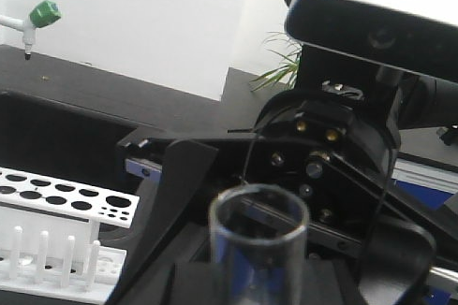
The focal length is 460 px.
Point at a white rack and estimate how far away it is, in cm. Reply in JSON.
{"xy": [32, 224], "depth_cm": 51.8}
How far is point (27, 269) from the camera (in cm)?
52.6
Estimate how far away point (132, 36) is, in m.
1.488
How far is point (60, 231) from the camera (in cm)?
52.3
